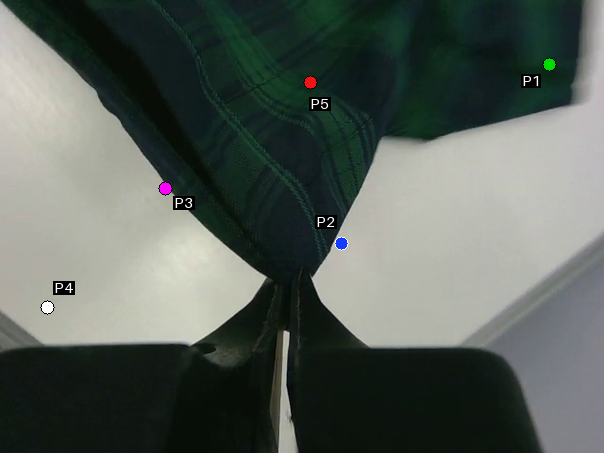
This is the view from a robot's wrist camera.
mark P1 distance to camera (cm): 32.7
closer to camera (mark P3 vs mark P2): mark P3
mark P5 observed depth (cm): 26.8
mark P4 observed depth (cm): 26.9
